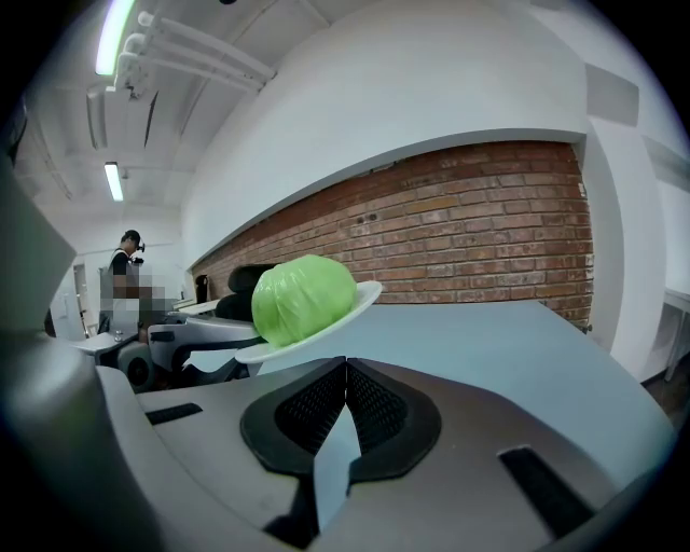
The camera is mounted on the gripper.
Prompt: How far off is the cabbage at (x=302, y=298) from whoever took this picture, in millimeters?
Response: around 102 mm

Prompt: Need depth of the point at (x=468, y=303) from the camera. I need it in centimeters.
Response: around 58.8 cm

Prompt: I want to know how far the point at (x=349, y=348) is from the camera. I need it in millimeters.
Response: around 436 mm

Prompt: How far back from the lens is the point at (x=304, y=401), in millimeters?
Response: around 66 mm

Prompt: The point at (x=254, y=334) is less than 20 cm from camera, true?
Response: yes

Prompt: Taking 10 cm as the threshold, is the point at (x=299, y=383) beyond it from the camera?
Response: no

